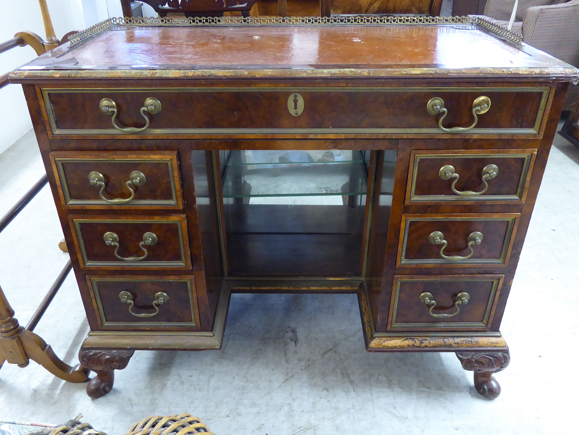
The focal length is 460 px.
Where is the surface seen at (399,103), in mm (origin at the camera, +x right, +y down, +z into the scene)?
(236, -245, 988)

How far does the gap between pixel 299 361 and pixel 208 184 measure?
638 millimetres

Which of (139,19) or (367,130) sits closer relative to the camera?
(367,130)

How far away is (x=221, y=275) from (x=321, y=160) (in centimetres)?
51

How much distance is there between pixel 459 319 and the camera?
1.28m

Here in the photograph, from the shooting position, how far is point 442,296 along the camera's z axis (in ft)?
4.09

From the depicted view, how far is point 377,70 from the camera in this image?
3.09 feet

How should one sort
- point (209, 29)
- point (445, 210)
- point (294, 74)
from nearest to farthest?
point (294, 74), point (445, 210), point (209, 29)

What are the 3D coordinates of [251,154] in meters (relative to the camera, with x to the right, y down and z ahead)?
(-0.12, -0.21, 1.51)

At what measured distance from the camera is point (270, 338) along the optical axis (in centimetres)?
157

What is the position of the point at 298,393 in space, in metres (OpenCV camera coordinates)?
(0.03, 0.53, 1.38)

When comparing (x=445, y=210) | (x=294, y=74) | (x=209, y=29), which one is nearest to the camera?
(x=294, y=74)

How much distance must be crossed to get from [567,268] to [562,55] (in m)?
1.79

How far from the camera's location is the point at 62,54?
1.07 metres

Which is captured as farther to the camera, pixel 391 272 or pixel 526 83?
pixel 391 272

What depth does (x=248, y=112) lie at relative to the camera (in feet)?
3.31

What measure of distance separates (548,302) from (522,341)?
0.86ft

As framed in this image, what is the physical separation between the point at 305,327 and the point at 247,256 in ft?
1.06

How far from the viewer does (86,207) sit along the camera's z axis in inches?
43.8

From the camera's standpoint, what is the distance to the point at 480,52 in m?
1.07

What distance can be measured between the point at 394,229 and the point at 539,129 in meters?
0.39

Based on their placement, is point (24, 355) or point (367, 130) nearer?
point (367, 130)

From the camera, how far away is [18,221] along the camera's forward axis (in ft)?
7.13
